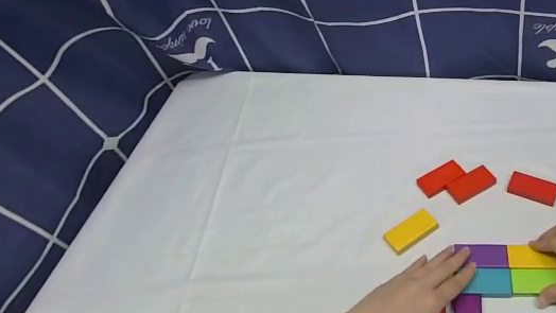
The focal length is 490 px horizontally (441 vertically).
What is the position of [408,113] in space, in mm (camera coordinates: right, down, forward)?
(188, -66, 713)

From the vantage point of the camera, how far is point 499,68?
71.9 cm

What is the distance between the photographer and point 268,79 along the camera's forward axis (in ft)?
2.709

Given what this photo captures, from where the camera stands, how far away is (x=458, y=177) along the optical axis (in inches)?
23.73

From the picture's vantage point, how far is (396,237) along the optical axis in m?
0.583

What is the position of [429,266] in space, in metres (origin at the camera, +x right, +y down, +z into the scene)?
(0.156, 0.131, 0.520)

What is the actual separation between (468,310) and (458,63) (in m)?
0.426

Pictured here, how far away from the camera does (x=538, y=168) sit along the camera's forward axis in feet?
1.884

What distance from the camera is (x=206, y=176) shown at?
732mm

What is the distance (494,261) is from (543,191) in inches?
4.80

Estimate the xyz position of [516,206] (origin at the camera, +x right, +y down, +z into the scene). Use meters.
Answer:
(0.283, 0.074, 0.561)

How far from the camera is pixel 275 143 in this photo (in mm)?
736

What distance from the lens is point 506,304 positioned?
50.3 cm

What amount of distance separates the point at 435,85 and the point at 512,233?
302 mm

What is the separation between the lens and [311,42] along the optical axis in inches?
29.73

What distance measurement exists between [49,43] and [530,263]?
63.3 centimetres
